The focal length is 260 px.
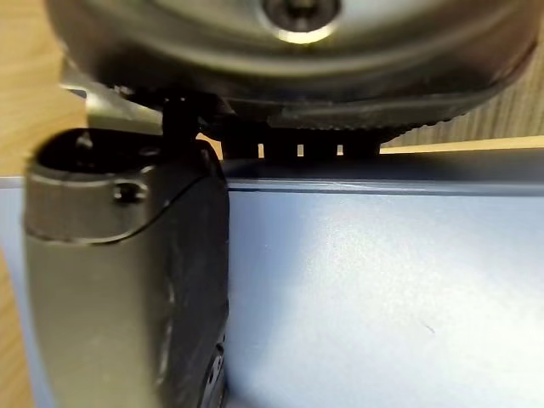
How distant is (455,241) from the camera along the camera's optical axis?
77 millimetres

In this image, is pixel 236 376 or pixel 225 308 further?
pixel 236 376

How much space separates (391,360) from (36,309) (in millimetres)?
107

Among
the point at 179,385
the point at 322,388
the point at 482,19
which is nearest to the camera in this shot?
the point at 482,19

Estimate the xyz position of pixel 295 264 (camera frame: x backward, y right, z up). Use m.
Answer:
(-0.085, 0.006, -0.019)

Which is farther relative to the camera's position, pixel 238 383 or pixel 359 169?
pixel 238 383

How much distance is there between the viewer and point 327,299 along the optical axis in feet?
0.284

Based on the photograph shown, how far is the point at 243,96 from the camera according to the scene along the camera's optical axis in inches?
2.45

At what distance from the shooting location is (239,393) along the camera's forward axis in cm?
10.4

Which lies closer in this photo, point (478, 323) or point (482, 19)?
point (482, 19)

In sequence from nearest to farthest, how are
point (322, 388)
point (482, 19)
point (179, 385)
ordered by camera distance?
point (482, 19), point (179, 385), point (322, 388)

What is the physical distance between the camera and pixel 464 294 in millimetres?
78

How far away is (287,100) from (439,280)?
2.74 inches

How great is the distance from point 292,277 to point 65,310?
63 mm

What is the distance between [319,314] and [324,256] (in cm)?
2.2

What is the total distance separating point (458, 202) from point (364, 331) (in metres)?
0.051

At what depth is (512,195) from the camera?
0.220ft

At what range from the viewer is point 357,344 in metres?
0.088

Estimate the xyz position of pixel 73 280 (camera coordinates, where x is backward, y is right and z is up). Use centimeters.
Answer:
(-6.2, -5.0, -1.7)

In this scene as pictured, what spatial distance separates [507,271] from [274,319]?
0.246ft

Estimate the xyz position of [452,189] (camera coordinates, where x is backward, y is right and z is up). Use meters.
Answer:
(-0.073, 0.050, 0.006)

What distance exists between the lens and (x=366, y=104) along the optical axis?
6.7 centimetres

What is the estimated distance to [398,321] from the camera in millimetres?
82
